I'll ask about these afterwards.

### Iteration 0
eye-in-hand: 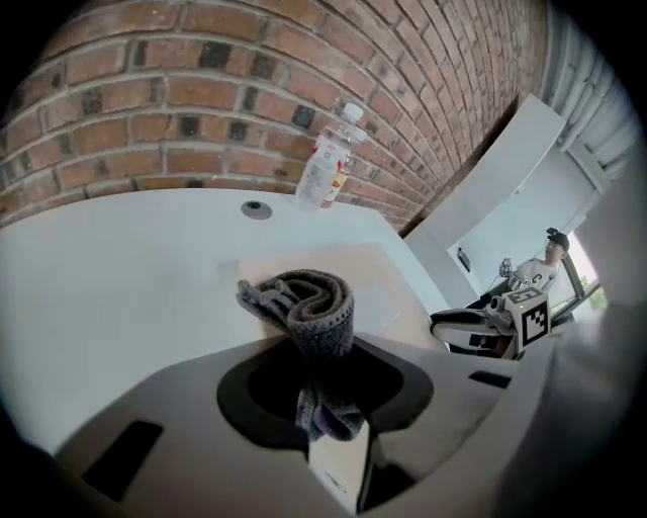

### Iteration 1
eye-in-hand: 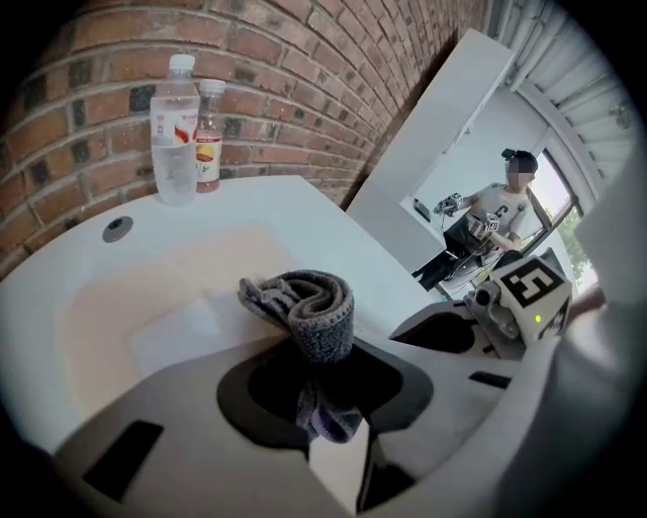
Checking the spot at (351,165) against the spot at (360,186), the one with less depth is the spot at (351,165).
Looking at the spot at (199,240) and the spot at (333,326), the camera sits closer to the spot at (333,326).

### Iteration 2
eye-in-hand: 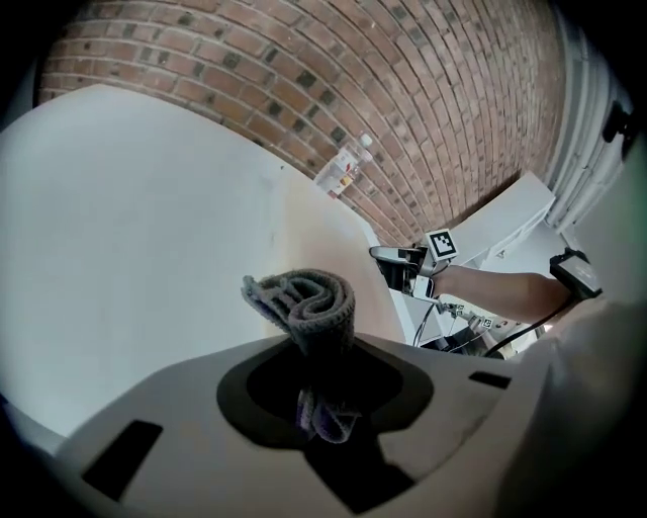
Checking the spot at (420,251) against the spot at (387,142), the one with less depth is the spot at (420,251).
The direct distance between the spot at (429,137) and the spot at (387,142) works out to 7.3 in.
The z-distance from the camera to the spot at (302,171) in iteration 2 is 19.6 in.
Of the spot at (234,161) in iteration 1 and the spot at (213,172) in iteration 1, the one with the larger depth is the spot at (234,161) in iteration 1.
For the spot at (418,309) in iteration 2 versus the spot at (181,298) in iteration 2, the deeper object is the spot at (418,309) in iteration 2.
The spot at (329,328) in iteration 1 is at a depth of 2.6 in.
